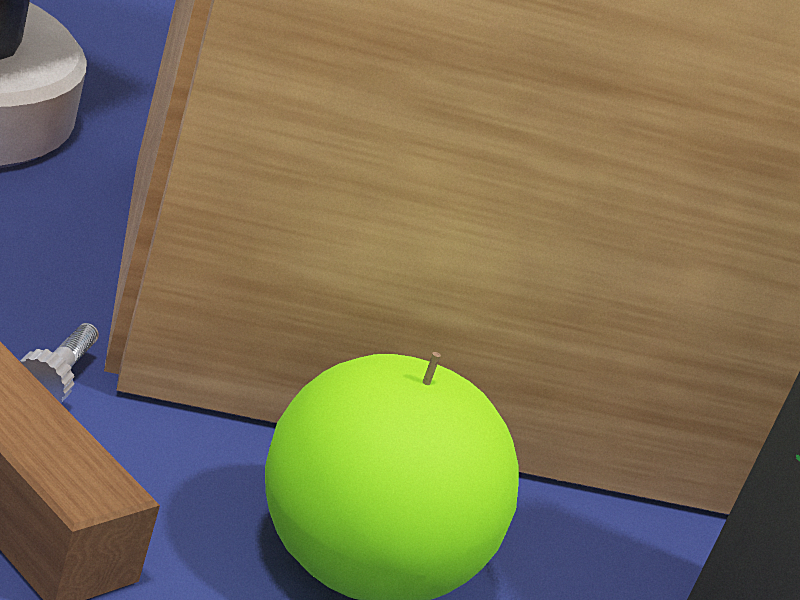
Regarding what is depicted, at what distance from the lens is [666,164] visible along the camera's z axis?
0.51 metres

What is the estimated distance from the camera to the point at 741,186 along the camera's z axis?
1.694 ft

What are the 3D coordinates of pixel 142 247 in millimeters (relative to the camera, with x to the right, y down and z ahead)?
(-85, -17, 528)

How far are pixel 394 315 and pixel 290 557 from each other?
0.09m

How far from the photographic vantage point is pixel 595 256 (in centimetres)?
52.6

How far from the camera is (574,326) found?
21.21 inches

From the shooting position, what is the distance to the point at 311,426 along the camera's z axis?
1.504 feet

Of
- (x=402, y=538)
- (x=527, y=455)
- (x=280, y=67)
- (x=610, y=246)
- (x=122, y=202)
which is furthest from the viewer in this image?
(x=122, y=202)

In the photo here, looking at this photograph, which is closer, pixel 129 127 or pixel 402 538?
pixel 402 538

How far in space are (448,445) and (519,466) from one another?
0.392 feet

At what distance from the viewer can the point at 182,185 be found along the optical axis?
1.645 ft

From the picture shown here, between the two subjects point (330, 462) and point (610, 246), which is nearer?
point (330, 462)

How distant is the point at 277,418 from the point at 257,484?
34 millimetres

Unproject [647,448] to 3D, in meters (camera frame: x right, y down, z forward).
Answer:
(0.088, 0.053, 0.567)

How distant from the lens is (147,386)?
53.8cm

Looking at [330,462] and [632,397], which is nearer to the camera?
[330,462]

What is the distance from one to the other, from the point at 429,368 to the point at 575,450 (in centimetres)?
12.0

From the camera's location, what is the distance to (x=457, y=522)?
1.480 feet

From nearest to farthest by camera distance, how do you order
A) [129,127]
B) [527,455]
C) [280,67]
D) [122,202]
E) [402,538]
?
[402,538] → [280,67] → [527,455] → [122,202] → [129,127]

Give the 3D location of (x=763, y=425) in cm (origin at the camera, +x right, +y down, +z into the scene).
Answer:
(12.9, 4.5, 56.6)

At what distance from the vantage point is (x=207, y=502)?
1.656ft

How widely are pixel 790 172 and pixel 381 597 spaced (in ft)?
0.63
